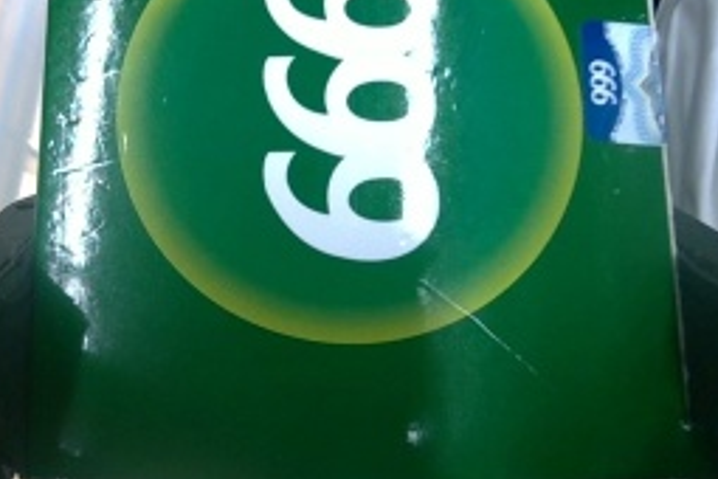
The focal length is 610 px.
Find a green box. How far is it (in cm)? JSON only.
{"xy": [356, 305], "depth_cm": 7.5}
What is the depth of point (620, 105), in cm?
7.8
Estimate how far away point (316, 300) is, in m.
0.075
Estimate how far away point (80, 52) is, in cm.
8.0
